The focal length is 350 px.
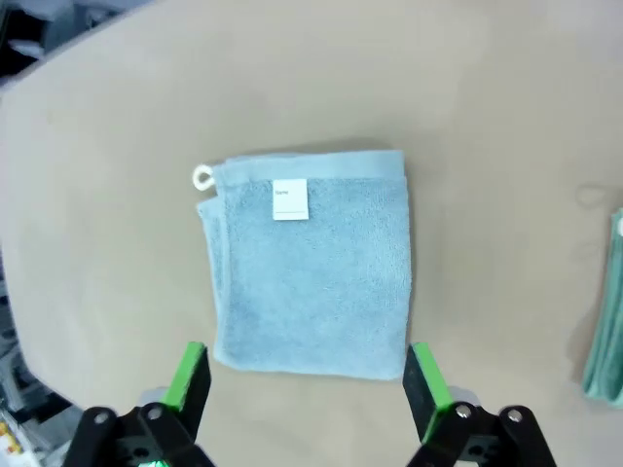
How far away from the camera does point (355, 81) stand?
0.847ft

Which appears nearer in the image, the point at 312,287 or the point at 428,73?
the point at 428,73

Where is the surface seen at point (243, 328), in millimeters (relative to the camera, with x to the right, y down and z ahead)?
(-67, 85, 330)

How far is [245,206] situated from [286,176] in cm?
4.8

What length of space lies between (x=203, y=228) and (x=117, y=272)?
0.157 metres

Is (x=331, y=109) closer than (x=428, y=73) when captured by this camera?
No

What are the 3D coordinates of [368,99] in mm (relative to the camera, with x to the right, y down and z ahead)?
(43, -110, 258)

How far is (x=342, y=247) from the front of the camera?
28.4 centimetres

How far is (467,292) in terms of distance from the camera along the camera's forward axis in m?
0.257

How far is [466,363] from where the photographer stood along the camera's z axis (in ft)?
0.872

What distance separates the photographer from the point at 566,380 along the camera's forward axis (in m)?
0.236

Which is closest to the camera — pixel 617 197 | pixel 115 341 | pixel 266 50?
pixel 617 197

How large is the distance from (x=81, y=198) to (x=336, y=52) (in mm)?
365

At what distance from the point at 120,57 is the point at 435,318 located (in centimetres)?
43.5

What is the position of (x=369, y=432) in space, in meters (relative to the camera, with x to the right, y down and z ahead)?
(0.055, 0.188, 0.309)

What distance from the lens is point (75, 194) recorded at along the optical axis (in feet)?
1.303

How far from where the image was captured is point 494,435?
0.262 feet

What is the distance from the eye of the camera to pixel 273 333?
321mm

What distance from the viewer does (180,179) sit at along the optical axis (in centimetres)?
32.9

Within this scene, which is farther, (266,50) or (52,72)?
(52,72)

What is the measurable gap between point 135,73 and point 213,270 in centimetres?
23.9

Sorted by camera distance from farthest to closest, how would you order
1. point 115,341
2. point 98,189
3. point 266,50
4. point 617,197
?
point 115,341, point 98,189, point 266,50, point 617,197

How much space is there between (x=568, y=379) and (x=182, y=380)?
307 mm
